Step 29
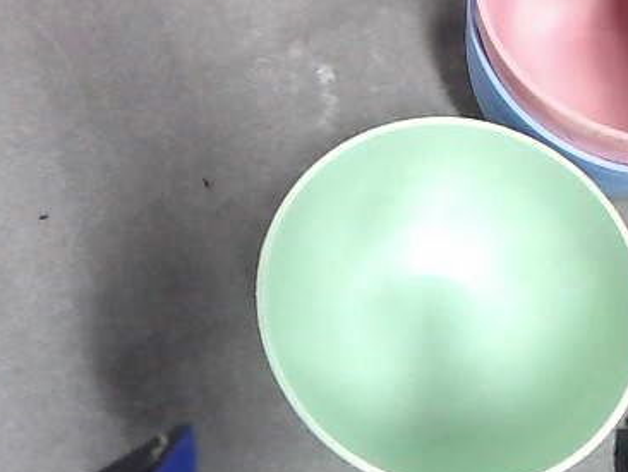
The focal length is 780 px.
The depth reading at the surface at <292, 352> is 0.295 meters.
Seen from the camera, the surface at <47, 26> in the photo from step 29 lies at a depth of 0.423 meters.
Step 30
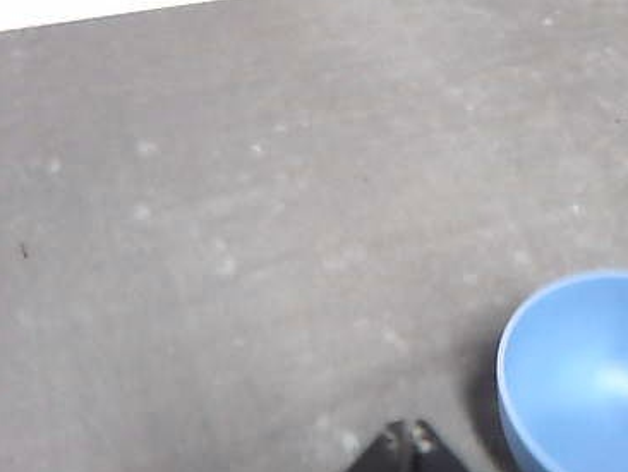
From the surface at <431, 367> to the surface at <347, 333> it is 0.058 meters.
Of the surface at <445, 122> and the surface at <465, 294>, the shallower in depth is the surface at <465, 294>.
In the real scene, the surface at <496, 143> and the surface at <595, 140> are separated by 0.083 meters, point to point.
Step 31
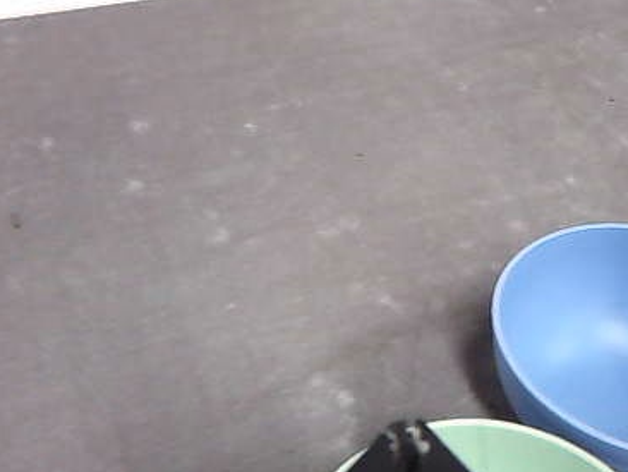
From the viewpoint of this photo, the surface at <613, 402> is 0.403 meters away.
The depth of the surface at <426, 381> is 0.431 meters.
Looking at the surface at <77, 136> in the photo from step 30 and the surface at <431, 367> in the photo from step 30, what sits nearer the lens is the surface at <431, 367> in the photo from step 30.
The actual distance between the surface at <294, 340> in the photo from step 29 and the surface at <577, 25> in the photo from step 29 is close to 0.236 meters.
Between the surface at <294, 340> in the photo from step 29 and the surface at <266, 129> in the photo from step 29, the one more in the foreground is the surface at <294, 340> in the photo from step 29.
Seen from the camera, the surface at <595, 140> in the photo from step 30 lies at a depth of 0.625 meters.
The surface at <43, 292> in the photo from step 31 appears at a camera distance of 0.495 meters.
